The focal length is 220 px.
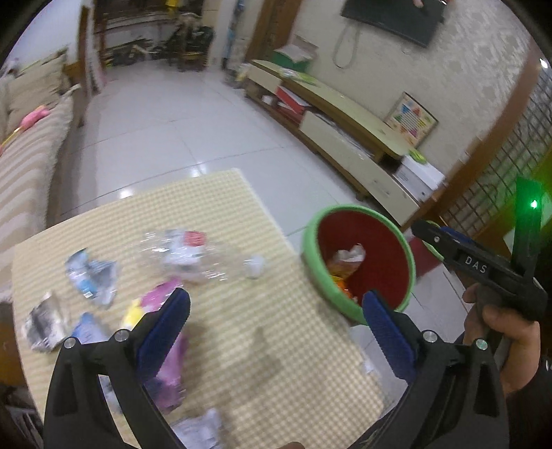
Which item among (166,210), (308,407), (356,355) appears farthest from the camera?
(166,210)

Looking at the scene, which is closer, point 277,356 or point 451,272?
point 277,356

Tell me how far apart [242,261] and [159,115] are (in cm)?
156.8

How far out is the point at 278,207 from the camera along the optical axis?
1020mm

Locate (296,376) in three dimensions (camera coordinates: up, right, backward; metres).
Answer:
(-0.195, 0.026, -0.226)

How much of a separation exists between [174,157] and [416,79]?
1.578 metres

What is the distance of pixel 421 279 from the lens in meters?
0.994

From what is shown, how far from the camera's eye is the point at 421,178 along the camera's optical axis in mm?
929

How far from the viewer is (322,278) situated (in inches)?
11.67

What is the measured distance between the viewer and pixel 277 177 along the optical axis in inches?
45.48

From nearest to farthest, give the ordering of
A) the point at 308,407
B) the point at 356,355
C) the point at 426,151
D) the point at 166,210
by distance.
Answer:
the point at 308,407, the point at 356,355, the point at 166,210, the point at 426,151

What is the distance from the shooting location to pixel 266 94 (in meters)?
1.571

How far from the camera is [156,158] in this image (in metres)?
1.020

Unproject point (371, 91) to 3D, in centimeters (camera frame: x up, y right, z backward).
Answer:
(95.9, 68.1, -121.9)

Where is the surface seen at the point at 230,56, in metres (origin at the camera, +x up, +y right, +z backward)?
(2.266, -0.612, -2.201)

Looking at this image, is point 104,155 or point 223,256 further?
point 104,155

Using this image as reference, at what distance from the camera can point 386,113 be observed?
3.978 ft

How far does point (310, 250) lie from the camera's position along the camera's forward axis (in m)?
0.326

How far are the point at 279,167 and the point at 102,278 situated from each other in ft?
3.653

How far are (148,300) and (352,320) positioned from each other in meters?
0.285

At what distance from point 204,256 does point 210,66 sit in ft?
10.126

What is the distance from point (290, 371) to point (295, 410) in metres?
0.056

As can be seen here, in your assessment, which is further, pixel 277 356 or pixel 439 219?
pixel 439 219
